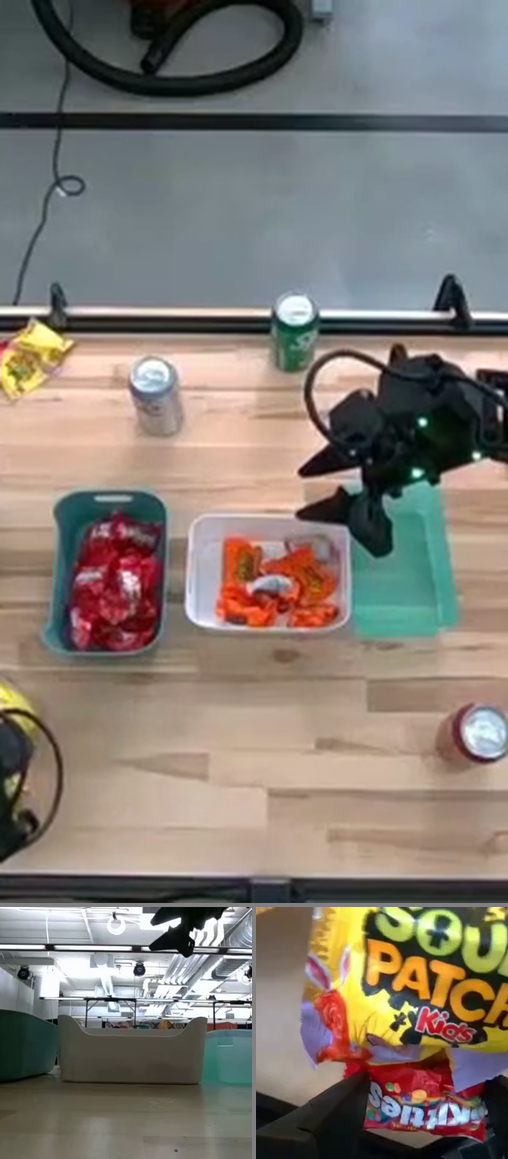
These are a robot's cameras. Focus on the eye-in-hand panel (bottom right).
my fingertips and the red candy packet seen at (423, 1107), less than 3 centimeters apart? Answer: yep
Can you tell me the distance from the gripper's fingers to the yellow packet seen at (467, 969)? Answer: Close to 2.5 inches.
